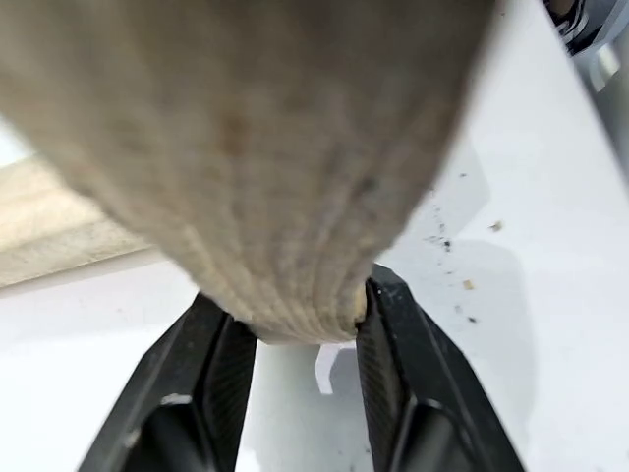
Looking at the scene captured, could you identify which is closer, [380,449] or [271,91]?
[271,91]

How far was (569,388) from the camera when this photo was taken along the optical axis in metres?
0.087

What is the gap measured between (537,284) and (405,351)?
2.67 inches

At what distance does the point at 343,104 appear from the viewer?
3.7cm

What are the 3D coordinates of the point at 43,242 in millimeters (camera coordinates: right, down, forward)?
(-99, -3, 108)

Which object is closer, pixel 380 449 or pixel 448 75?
pixel 448 75

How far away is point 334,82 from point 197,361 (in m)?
0.054

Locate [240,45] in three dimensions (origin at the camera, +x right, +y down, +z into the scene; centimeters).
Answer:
(-0.8, -2.2, 3.2)

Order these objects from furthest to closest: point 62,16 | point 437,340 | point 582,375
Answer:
point 582,375, point 437,340, point 62,16

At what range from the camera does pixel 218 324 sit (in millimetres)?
64

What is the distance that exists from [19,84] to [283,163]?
0.102ft

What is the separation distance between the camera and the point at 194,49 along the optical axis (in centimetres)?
3.1

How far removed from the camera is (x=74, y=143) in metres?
0.038

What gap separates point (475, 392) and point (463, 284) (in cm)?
5.2

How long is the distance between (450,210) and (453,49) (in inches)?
3.46

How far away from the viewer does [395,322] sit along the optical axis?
6.3 cm

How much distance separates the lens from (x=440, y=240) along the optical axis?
0.357 feet

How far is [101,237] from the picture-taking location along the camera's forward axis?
0.107 meters

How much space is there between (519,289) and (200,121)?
106 millimetres

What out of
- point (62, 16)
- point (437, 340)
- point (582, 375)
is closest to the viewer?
point (62, 16)

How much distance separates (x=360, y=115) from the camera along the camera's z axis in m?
0.038

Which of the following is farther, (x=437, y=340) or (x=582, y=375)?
(x=582, y=375)

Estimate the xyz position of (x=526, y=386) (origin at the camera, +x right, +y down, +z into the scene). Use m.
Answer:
(0.063, 0.040, 0.089)
